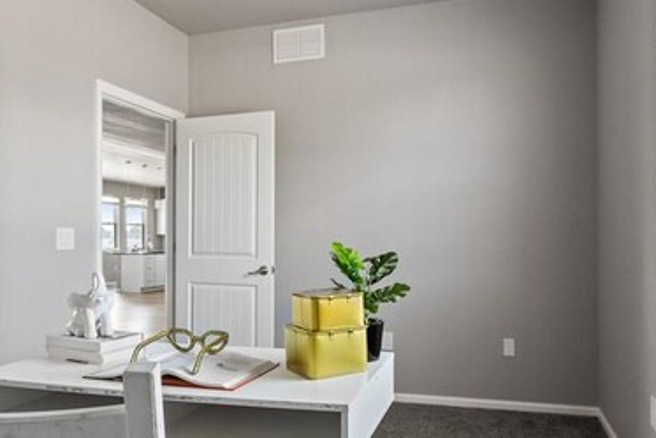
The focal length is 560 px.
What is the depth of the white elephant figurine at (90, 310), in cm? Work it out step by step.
Edge pixels: (92, 273), (92, 339)
True span ≈ 17.9 cm
Apparent span = 339 − 273 = 66 px
Distance from the camera = focal length × true span ÷ apparent span = 560 × 17.9 ÷ 66 = 151.9 cm
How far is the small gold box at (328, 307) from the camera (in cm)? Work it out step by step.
Edge pixels: (291, 311), (364, 307)
True span ≈ 17.0 cm
Apparent span = √((364 − 291)² + (311 − 307)²) = 73 px
Distance from the camera = focal length × true span ÷ apparent span = 560 × 17.0 ÷ 73 = 130.4 cm
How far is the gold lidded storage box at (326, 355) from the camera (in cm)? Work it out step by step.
Edge pixels: (285, 351), (367, 354)
True span ≈ 19.3 cm
Apparent span = √((367 − 285)² + (354 − 351)²) = 82 px
Distance from the camera = focal length × true span ÷ apparent span = 560 × 19.3 ÷ 82 = 131.8 cm
